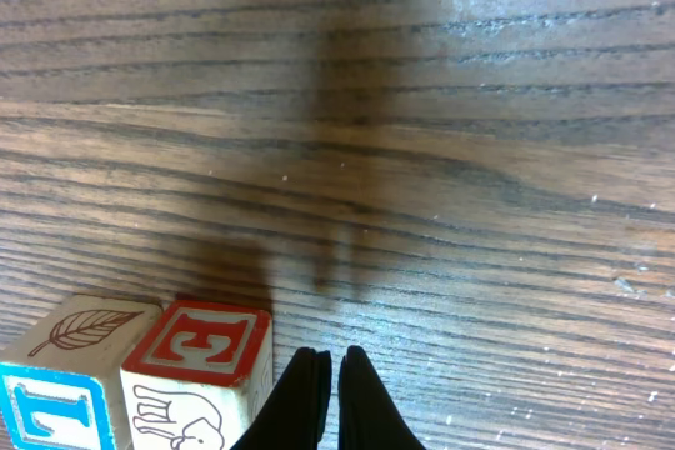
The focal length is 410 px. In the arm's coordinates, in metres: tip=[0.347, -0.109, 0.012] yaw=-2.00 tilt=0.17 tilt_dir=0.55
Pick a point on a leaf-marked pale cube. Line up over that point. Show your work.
Leaf-marked pale cube: at (55, 373)
Where the gripper would land: (325, 321)
Offset right in the image ≈ -0.059 m
Offset up in the image ≈ -0.001 m
Image right, in the arm's axes = (cos(yaw), sin(yaw)) = (cos(-2.00), sin(-2.00)) = (-0.416, -0.909)
Image up, in the arm's axes = (-sin(yaw), cos(yaw)) = (0.909, -0.416)
Move = offset right * image right + offset up * image up = -0.059 * (-0.416, -0.909) + (-0.001) * (0.909, -0.416) = (0.024, 0.054) m
New position = tip + move = (0.347, -0.109) + (0.024, 0.054) = (0.371, -0.055) m
Length of the move = sqrt(0.024^2 + 0.054^2) = 0.059 m
Lined up before moving (within 0.02 m)? 0.059 >= 0.02, so no
